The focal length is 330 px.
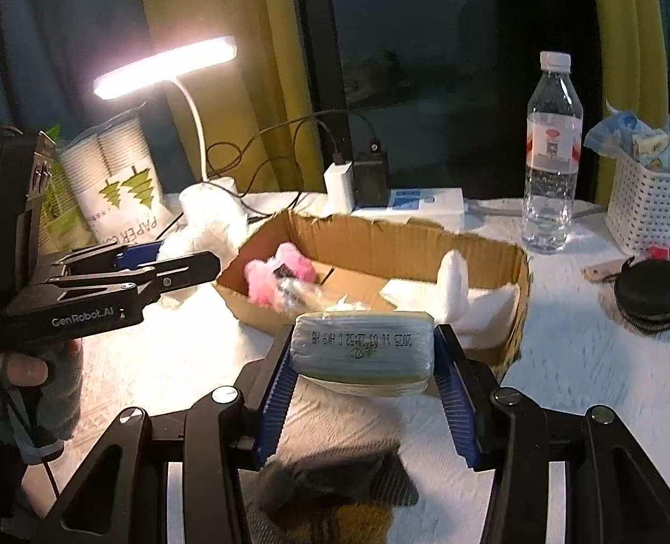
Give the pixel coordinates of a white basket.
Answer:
(651,199)

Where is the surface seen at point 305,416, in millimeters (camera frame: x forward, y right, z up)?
(247, -25, -115)

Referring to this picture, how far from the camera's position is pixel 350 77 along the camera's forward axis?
70.4cm

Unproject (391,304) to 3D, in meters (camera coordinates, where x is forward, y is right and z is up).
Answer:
(0.320, 0.055, -0.032)

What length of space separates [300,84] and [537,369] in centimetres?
58.9

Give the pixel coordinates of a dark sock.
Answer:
(332, 502)

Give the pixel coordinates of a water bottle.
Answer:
[554, 162]

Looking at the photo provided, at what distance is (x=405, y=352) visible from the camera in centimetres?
9.7

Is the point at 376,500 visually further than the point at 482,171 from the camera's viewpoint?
No

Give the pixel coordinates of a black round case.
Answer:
(651, 291)

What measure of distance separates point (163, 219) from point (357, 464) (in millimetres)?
465

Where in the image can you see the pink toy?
(276, 272)

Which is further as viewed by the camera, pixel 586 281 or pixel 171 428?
pixel 586 281

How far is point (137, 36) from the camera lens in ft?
1.487

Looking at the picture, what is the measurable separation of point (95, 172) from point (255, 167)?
1.064ft

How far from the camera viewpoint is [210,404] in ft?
0.255

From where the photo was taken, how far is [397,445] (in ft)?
0.580

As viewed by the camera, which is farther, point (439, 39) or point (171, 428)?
point (439, 39)

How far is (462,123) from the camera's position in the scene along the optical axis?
0.780 m

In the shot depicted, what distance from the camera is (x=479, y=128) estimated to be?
30.81 inches

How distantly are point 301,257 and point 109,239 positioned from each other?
1.128ft

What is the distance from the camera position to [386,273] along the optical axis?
0.346 meters
